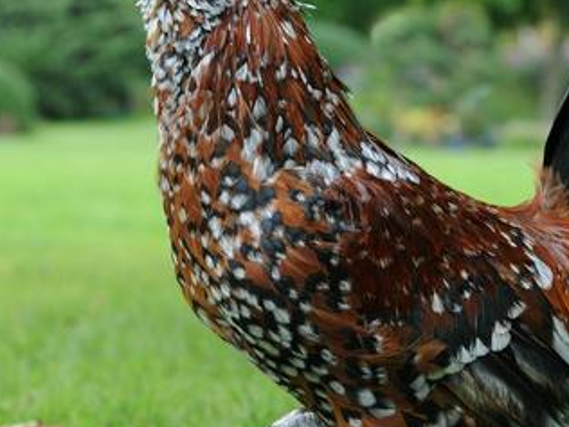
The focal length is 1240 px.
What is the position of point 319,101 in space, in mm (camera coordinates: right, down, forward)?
(65, -206, 2291)

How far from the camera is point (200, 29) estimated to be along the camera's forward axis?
2255 mm

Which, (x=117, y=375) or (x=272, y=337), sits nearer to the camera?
(x=272, y=337)

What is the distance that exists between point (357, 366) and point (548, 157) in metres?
0.88

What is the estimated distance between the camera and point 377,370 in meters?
2.18

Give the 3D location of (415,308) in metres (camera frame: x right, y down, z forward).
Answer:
(0.23, 0.17, 2.20)

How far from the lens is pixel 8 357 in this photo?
483 centimetres

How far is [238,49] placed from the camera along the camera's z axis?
2234mm

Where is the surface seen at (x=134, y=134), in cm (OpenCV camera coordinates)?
(-326, -172, 2728)

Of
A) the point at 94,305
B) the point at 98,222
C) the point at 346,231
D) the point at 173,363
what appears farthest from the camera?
the point at 98,222

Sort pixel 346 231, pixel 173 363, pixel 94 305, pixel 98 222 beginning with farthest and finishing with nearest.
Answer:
pixel 98 222 > pixel 94 305 > pixel 173 363 > pixel 346 231

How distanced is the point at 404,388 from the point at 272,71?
0.62m

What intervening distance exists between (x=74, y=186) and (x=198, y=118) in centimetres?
1113

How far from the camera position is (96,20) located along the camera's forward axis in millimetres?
32910

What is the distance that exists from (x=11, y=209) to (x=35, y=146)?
1151 cm

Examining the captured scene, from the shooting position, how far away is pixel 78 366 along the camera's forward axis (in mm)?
4685

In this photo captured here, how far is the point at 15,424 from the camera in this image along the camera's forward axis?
3.89 metres

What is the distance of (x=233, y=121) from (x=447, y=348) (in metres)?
0.56

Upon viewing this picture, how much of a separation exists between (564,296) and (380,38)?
2015 centimetres

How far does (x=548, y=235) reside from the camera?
261 centimetres

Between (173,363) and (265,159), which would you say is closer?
(265,159)

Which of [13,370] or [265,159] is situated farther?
[13,370]

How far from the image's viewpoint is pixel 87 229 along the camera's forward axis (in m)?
9.64
